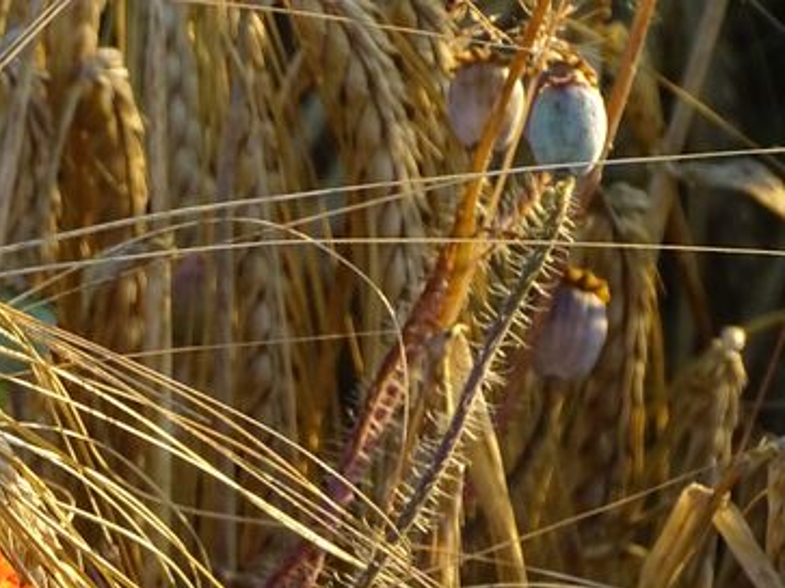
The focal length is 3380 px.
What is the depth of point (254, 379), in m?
0.794
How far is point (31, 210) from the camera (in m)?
0.793
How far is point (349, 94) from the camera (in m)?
0.770
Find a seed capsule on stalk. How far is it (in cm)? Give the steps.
Location: (567, 119)
Edges: (567, 61), (567, 174)
Size in pixels = 174 - 61 = 113 px
True size ≈ 2.2 cm
Distance from the camera = focal length × true size / size in pixels = 3380 × 2.2 / 113 = 65.8 cm
